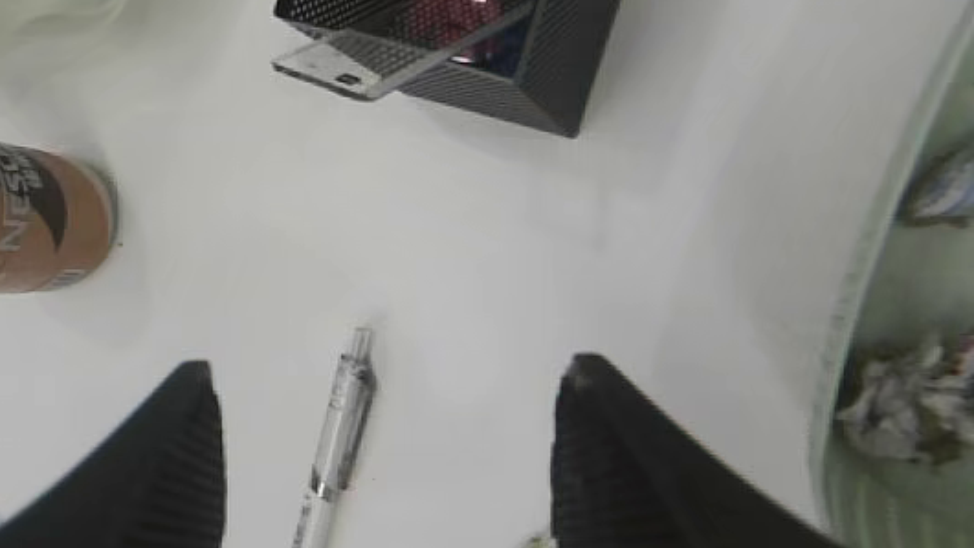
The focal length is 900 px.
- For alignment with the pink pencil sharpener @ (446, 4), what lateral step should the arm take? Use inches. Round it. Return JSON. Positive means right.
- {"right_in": 1}
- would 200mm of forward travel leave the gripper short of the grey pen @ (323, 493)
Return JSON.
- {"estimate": false}
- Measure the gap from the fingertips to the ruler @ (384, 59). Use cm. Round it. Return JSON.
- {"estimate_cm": 11}
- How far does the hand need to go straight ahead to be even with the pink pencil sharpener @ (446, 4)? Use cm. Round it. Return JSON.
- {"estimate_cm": 21}
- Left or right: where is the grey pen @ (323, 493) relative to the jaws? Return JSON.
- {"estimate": "left"}
